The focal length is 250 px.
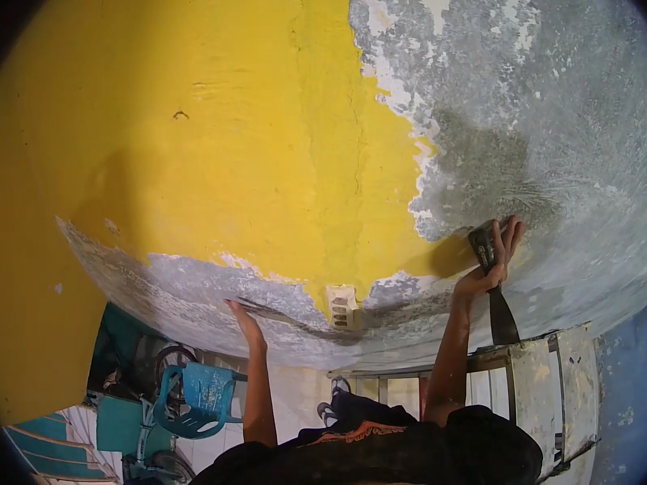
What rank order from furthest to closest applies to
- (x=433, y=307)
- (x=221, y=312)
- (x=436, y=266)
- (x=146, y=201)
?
(x=221, y=312)
(x=433, y=307)
(x=436, y=266)
(x=146, y=201)

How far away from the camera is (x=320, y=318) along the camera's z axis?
668mm

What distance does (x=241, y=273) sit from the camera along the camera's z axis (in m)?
0.492

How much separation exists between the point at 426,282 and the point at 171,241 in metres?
0.509

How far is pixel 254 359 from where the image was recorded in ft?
1.645

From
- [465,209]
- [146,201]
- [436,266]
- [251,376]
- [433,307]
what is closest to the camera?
[465,209]

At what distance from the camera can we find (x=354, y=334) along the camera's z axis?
0.772 meters

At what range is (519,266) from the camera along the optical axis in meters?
0.380

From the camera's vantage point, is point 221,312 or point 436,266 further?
point 221,312

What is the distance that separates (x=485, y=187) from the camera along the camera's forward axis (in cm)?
25.3

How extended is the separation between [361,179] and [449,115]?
0.120m

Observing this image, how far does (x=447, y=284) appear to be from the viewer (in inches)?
18.03

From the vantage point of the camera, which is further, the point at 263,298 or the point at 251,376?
the point at 263,298

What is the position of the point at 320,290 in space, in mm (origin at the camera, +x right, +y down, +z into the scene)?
(-6, 99, 510)

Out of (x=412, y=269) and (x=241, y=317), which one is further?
(x=241, y=317)

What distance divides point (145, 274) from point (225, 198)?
51.2 centimetres

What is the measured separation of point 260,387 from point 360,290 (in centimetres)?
30.9

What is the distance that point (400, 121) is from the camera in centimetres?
20.7

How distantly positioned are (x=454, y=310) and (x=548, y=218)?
0.721ft

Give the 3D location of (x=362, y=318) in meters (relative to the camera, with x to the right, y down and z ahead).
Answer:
(0.102, 0.205, 0.643)

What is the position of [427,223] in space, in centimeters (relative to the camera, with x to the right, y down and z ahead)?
(14.2, -2.7, 31.8)

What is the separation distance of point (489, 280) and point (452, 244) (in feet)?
0.281

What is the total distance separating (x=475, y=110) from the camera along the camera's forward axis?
17.9 centimetres
